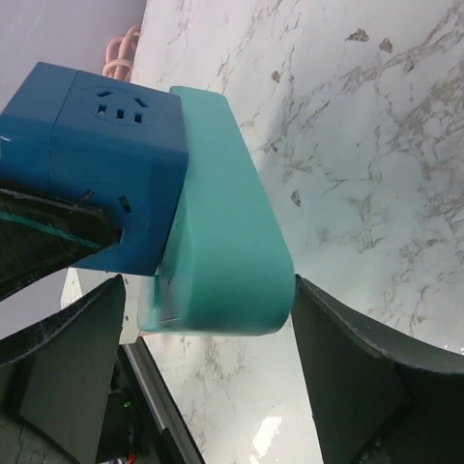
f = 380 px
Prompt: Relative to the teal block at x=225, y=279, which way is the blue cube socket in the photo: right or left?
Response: Left.

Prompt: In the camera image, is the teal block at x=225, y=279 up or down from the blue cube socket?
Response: Down.

